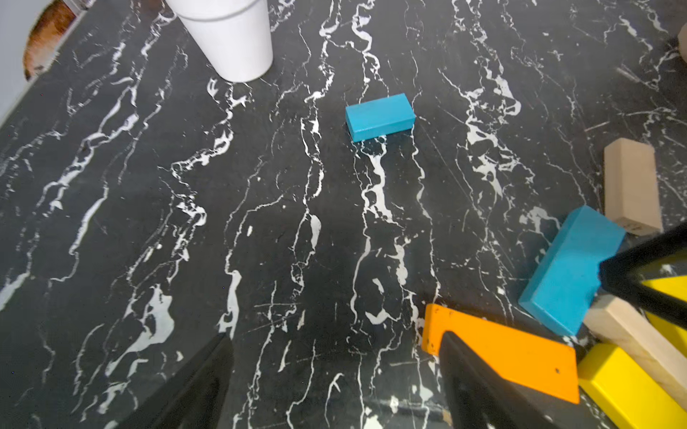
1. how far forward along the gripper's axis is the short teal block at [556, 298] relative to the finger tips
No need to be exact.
Still 5 centimetres.
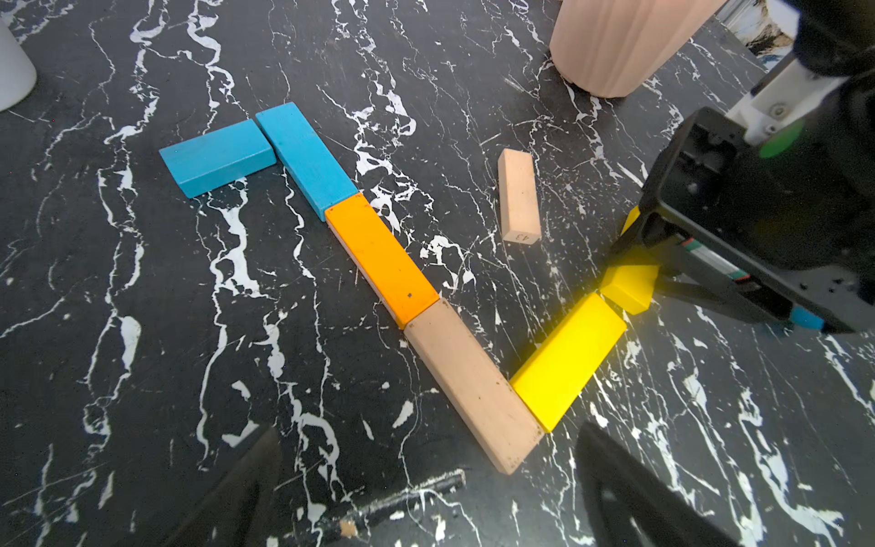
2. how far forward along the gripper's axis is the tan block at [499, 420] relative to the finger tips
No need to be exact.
Still 5 centimetres.
